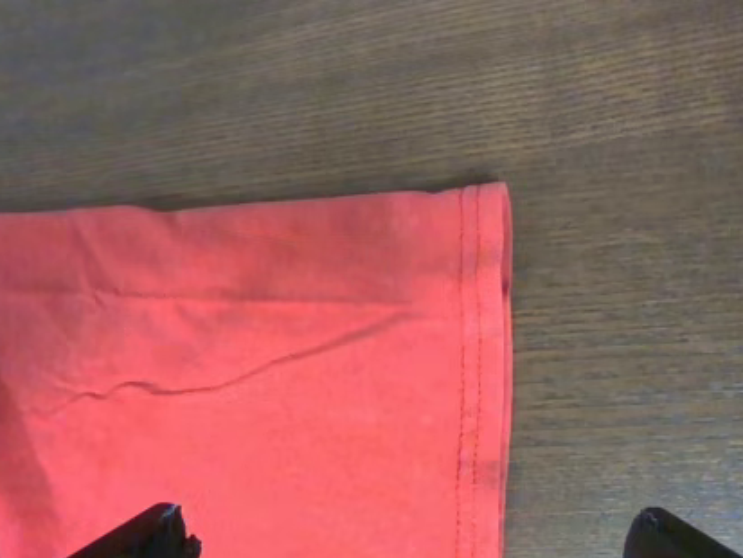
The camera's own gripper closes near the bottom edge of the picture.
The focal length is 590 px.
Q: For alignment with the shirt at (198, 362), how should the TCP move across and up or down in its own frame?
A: Left 8.0 cm, then down 3.5 cm.
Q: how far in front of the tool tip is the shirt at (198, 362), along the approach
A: 12.4 cm.
